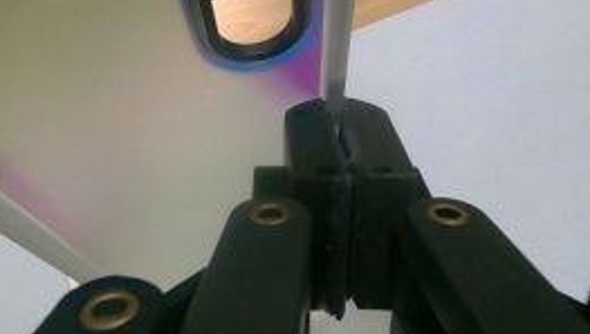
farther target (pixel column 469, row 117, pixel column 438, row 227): pixel column 469, row 117
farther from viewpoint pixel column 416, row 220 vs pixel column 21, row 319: pixel column 21, row 319
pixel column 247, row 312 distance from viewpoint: 6 centimetres
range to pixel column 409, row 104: 31 centimetres
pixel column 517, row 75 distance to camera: 33 centimetres
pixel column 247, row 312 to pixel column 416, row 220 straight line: 3 centimetres
